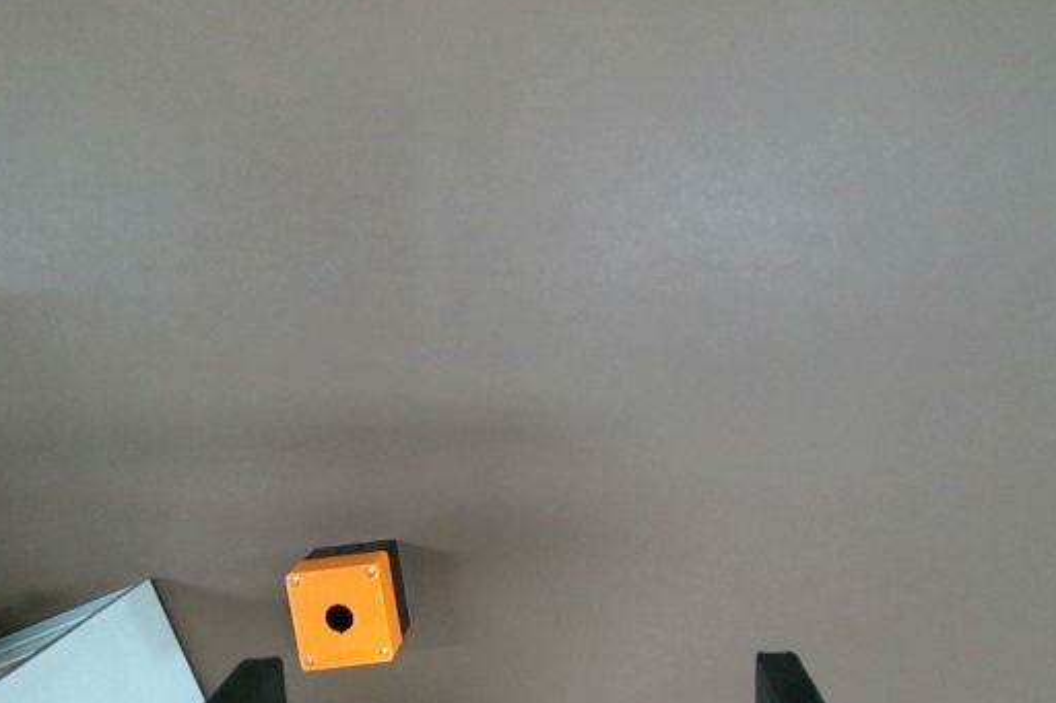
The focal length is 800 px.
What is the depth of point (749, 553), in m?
0.653
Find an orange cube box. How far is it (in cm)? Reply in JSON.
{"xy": [347, 590], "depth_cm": 59.6}
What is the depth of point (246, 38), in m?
0.613
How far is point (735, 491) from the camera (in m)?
0.647
